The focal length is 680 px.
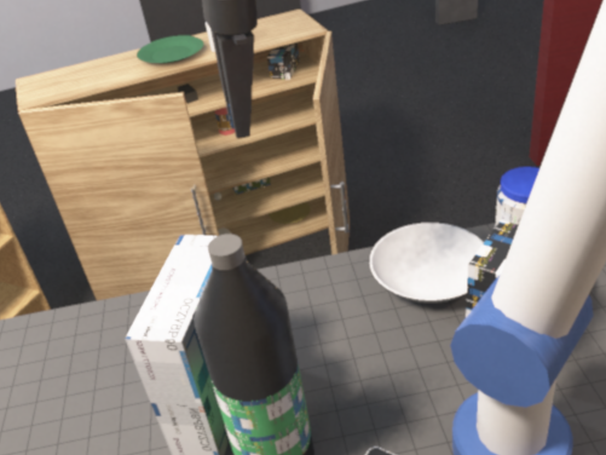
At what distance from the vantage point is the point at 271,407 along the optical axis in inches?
25.66

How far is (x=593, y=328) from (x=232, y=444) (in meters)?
0.484

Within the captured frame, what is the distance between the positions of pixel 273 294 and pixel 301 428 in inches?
6.88

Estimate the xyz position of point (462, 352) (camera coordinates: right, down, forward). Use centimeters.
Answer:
(14.8, 11.6, 62.0)

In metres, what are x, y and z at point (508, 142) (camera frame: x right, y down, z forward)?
(0.807, -0.334, 2.641)

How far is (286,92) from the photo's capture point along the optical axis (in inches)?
88.78

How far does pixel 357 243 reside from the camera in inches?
88.34

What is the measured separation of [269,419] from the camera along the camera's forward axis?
0.660 metres

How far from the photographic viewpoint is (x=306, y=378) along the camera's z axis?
2.813ft

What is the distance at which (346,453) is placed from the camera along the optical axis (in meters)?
0.762

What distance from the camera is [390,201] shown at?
241.6 centimetres

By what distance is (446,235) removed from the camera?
101.6cm

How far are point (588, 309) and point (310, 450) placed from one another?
1.081 ft

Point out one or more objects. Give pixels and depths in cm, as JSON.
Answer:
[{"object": "bowl", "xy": [425, 261], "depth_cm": 100.4}, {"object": "box", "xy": [179, 356], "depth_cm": 66.7}, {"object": "bottle", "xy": [254, 369], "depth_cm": 61.7}]

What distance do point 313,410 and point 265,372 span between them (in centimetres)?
21.7
